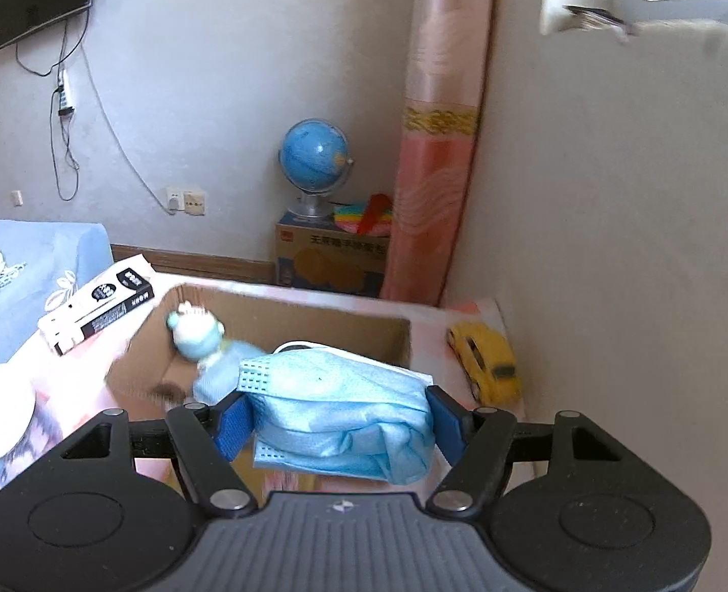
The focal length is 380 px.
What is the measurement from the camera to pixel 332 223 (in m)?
1.054

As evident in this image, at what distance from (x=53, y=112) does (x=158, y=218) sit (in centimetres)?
71.8

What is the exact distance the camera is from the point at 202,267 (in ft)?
4.588

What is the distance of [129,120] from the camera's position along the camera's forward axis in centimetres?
108.1

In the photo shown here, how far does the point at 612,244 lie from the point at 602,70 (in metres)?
0.155

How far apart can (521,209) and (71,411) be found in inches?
21.97

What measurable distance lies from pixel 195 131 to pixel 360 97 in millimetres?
574

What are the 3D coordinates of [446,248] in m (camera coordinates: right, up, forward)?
(0.189, 0.109, 0.846)

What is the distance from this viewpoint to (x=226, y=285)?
0.459 metres

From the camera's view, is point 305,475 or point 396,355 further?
point 396,355

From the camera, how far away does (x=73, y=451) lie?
5.8 cm

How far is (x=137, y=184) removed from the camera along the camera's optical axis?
48.43 inches

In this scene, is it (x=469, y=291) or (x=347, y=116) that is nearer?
(x=469, y=291)

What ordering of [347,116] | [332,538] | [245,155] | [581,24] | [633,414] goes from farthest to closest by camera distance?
[245,155] → [347,116] → [581,24] → [633,414] → [332,538]

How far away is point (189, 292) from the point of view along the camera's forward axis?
1.099ft

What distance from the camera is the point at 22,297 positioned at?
0.546m

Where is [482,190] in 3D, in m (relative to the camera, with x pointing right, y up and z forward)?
(0.220, 0.194, 0.655)

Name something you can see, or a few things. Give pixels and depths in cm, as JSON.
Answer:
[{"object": "blue mask", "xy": [341, 412], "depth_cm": 11.4}, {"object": "pale blue plush toy", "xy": [196, 338], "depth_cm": 31.4}, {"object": "open box", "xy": [305, 325], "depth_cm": 34.1}, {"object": "yellow toy car", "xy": [488, 363], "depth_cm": 34.1}, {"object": "globe", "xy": [313, 158], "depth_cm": 95.2}, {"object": "curtain", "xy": [437, 158], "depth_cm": 72.2}]
